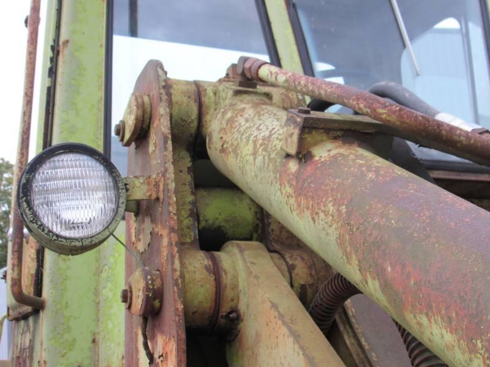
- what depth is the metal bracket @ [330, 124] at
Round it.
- Somewhere near 1.1 meters.
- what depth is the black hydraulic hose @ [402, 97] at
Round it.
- Somewhere near 1.3 meters.
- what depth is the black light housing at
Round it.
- Somewhere near 1.2 meters.
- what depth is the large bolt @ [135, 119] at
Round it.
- Somewhere near 1.4 meters.
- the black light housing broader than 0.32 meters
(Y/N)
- N
